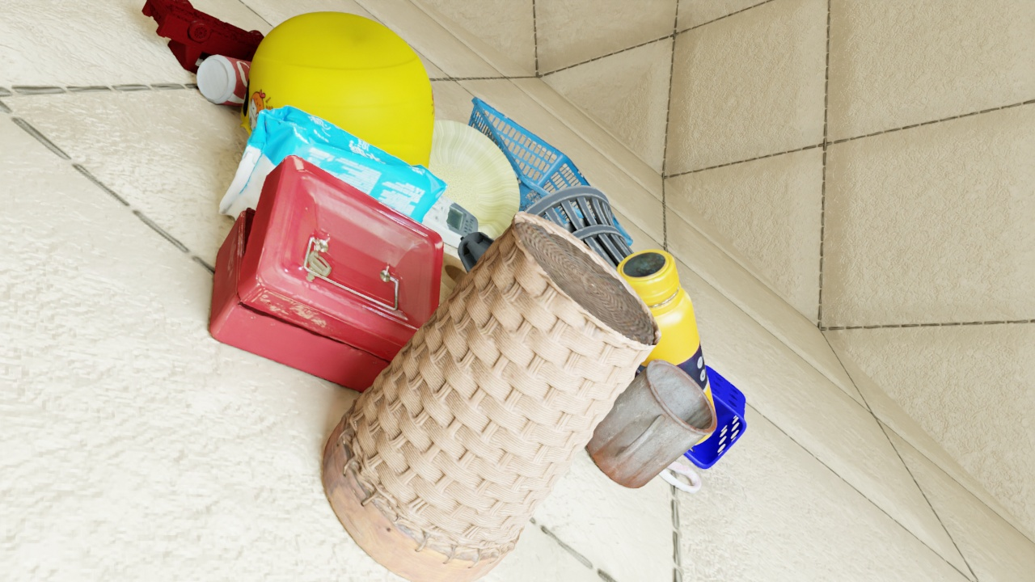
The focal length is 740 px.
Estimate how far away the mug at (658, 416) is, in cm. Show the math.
Edges: (600, 470), (696, 383)
True size across the view ≈ 12.9 cm
Size in the image = √((696 - 600)² + (470 - 383)²) = 130 px
Depth = focal length · true size / size in the image = 740 · 12.9 / 130 = 73.4 cm
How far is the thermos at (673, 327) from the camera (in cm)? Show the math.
Edges: (671, 254), (713, 408)
True size across the view ≈ 17.3 cm
Size in the image = √((713 - 671)² + (408 - 254)²) = 160 px
Depth = focal length · true size / size in the image = 740 · 17.3 / 160 = 80.0 cm
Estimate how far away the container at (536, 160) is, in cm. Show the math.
Edges: (475, 97), (539, 200)
True size across the view ≈ 22.2 cm
Size in the image = √((539 - 475)² + (200 - 97)²) = 121 px
Depth = focal length · true size / size in the image = 740 · 22.2 / 121 = 135.8 cm
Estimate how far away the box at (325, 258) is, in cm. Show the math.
Edges: (235, 219), (424, 323)
True size across the view ≈ 17.1 cm
Size in the image = √((424 - 235)² + (323 - 219)²) = 216 px
Depth = focal length · true size / size in the image = 740 · 17.1 / 216 = 58.6 cm
